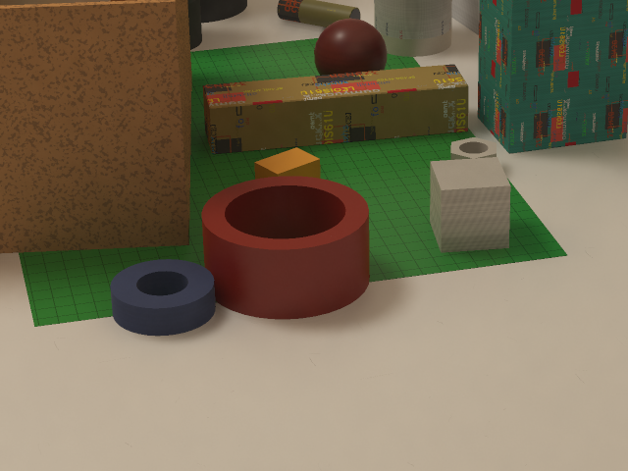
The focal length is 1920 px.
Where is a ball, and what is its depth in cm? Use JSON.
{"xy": [349, 48], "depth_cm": 146.0}
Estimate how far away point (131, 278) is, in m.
1.188
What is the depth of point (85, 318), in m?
1.183
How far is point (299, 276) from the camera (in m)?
1.163
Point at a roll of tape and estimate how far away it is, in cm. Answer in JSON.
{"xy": [287, 263], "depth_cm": 115.9}
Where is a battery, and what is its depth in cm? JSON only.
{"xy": [315, 12], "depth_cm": 161.4}
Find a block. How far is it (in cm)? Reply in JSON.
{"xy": [469, 204], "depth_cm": 123.6}
